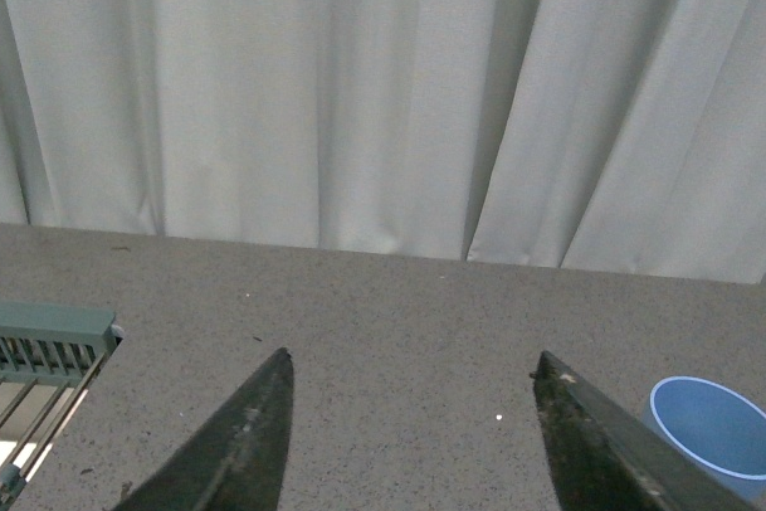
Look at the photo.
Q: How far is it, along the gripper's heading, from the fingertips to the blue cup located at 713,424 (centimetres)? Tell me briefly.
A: Looks like 18.0 cm.
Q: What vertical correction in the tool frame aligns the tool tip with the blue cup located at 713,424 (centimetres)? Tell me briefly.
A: That's 20.5 cm down, gripper frame.
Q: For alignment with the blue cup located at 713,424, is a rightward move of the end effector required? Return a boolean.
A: True
